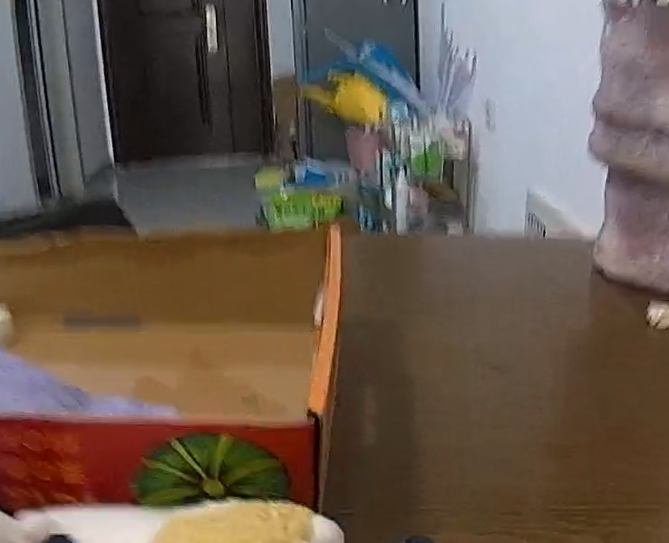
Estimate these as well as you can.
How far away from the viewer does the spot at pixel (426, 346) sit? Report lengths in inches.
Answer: 16.7 in
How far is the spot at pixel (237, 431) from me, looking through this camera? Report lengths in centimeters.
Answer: 21.9 cm
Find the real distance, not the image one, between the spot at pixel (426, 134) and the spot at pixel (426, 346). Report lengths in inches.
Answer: 63.0 in
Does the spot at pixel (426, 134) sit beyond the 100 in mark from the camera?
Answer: No
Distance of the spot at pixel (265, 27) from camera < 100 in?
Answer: No
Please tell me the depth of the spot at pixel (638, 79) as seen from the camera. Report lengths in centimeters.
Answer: 47.7 cm
